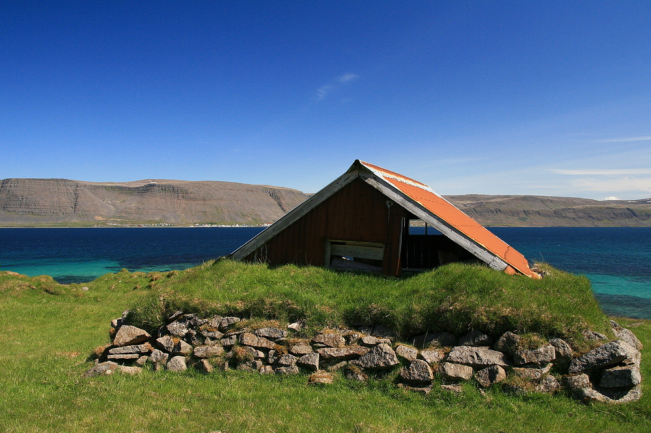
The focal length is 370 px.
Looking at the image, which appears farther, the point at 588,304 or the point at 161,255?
the point at 161,255

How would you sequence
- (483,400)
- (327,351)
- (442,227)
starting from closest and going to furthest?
(483,400) → (327,351) → (442,227)

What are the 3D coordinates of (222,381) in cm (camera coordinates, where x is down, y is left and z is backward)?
(337, 210, -753)

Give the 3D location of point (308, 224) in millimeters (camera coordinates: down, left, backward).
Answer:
(264, 518, -11500)

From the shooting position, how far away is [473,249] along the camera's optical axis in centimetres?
941

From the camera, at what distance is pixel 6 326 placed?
1384cm

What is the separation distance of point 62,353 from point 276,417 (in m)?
7.76

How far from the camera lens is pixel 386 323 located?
26.8 ft

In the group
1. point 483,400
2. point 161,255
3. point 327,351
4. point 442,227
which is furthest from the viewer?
point 161,255

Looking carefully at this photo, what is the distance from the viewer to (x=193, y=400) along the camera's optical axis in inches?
264

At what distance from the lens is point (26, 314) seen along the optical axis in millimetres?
15633

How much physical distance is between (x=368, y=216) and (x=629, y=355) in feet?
20.9

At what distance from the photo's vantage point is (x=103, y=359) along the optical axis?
8.94 m

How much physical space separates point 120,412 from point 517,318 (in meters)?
7.43

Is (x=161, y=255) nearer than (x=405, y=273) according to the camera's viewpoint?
No

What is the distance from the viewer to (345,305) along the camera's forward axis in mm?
8625

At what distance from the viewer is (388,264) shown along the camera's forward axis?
10211mm

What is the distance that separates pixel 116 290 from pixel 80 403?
1865 cm

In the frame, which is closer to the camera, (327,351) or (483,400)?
(483,400)

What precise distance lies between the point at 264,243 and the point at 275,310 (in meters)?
3.50

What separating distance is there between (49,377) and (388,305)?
7.73 m

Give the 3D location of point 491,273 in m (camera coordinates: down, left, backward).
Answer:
(1.36, -3.94, -8.72)

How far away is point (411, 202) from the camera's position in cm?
1011
